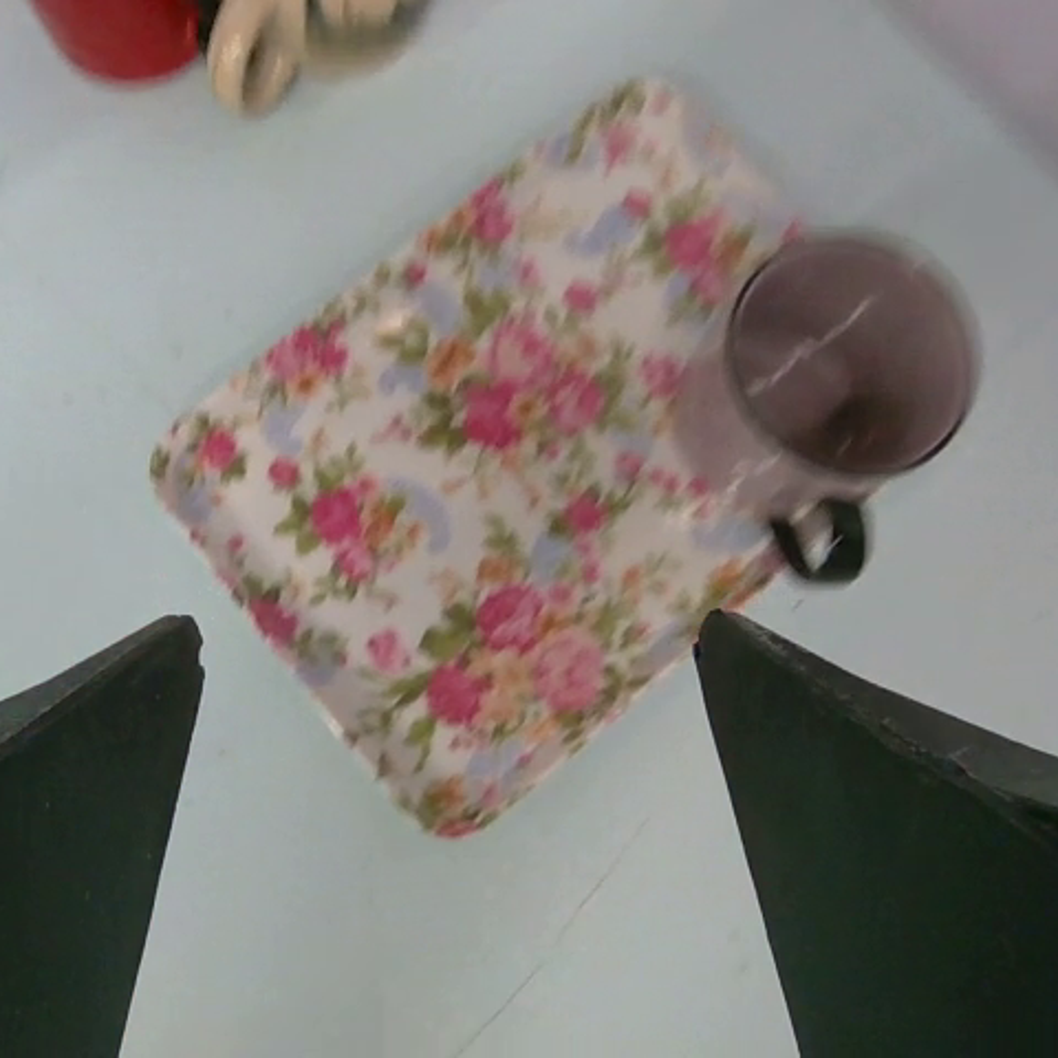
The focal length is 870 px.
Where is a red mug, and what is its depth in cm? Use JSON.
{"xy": [109, 38], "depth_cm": 37.7}
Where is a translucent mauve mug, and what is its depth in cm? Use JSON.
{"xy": [834, 375], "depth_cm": 37.3}
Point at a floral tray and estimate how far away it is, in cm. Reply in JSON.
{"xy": [441, 497], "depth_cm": 37.8}
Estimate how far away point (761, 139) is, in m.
0.40
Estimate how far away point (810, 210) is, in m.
0.40
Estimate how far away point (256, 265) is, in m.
0.40
